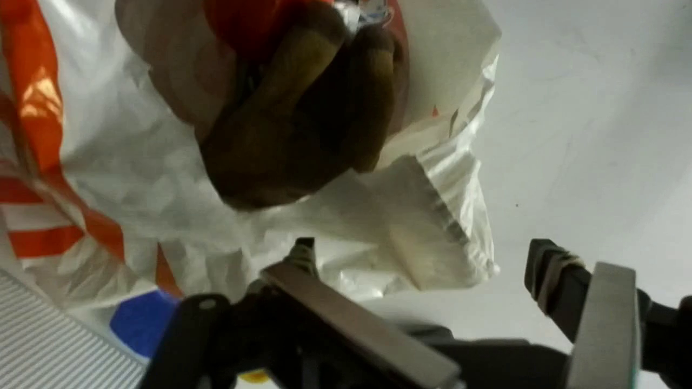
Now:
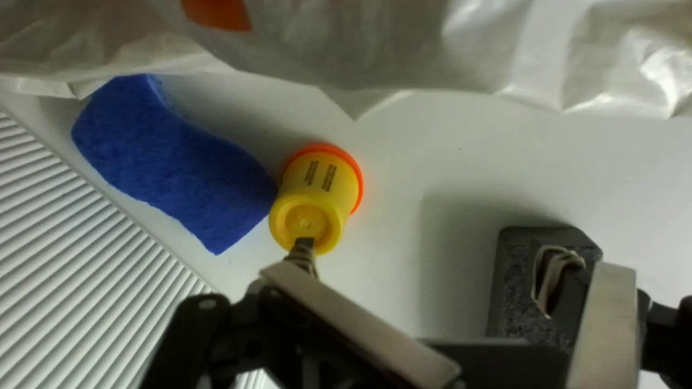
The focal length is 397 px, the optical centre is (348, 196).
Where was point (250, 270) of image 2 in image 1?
out of view
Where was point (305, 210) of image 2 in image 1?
hidden
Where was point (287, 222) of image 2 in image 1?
hidden
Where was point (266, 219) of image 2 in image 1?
hidden
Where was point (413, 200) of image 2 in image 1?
hidden
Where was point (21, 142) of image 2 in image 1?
[78, 338]
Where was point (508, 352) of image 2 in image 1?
on the gripper
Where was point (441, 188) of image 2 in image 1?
hidden
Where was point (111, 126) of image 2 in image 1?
[132, 319]
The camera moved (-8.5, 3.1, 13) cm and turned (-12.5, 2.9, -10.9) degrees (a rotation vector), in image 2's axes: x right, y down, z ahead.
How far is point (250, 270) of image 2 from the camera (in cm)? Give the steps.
Match in image 1: out of view, so can't triangulate
Depth by eye: about 27.9 cm
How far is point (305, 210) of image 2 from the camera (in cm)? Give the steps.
Match in image 1: hidden, so can't triangulate
Depth by eye: about 19.7 cm
